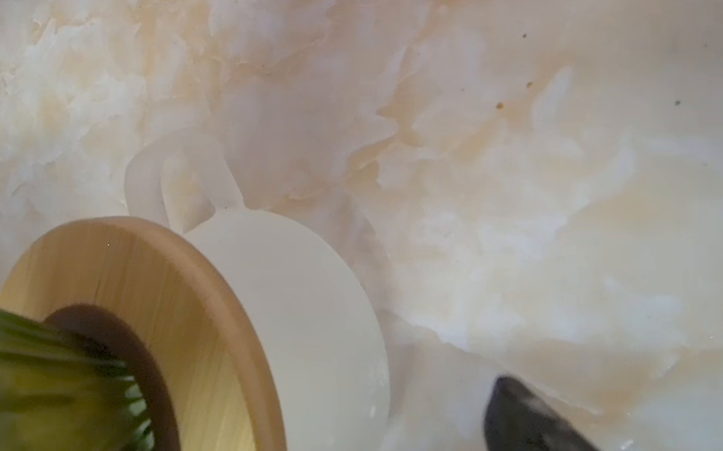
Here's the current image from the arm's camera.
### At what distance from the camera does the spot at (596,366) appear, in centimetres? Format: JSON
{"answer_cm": 18.3}

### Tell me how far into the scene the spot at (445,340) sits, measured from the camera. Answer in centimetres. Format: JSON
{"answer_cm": 19.7}

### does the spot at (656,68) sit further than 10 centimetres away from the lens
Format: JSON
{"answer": true}

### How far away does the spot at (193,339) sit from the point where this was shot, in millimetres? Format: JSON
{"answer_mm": 114}

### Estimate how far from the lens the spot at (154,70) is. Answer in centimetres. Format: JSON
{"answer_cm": 23.1}

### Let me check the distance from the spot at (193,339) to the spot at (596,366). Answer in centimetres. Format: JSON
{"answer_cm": 12.5}

